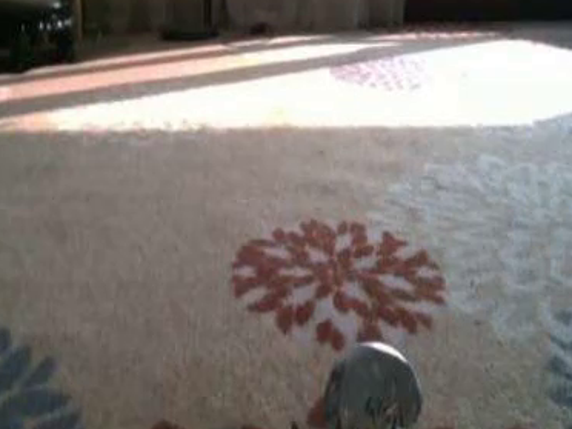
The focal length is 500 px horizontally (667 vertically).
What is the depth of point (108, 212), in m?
0.620
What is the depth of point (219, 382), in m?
0.372
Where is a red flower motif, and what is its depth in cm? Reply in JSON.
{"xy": [337, 282], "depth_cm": 47.7}
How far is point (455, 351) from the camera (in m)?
0.388
